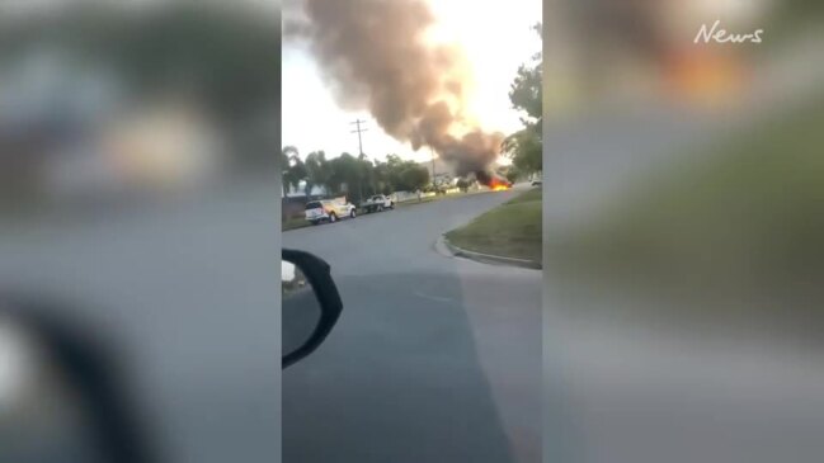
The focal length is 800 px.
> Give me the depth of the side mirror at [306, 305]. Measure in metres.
1.42
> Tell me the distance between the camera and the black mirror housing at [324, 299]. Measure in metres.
1.41
